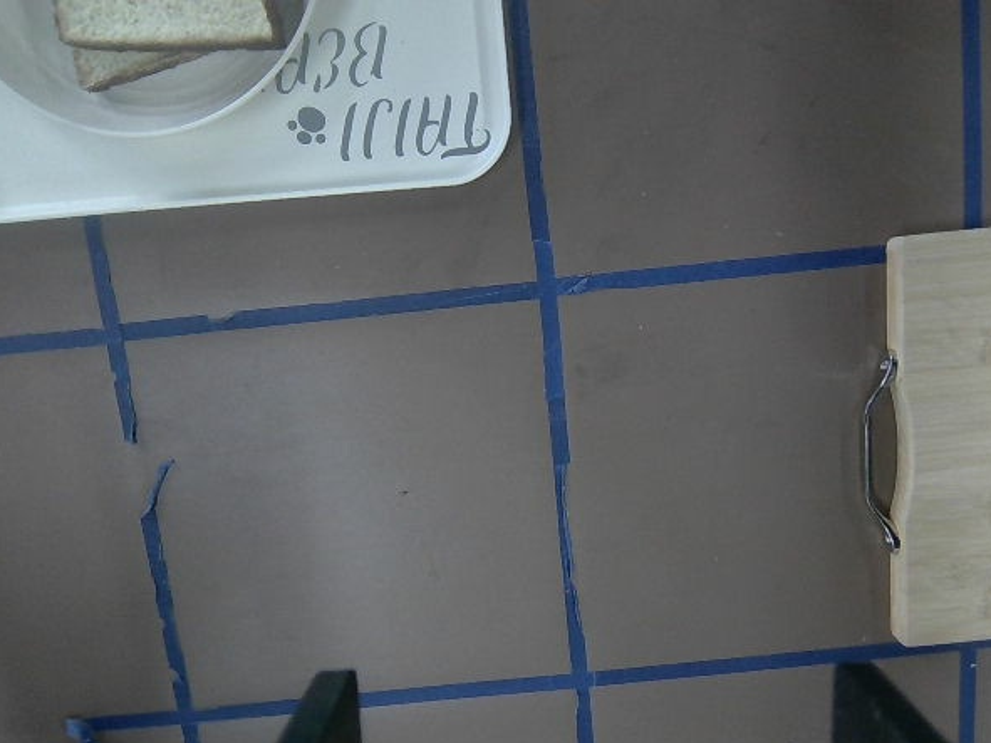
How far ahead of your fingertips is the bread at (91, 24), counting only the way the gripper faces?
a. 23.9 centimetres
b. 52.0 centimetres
a

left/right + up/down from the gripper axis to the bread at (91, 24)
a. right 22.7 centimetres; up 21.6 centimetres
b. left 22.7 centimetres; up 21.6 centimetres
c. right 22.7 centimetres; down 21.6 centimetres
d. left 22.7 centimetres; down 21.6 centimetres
b

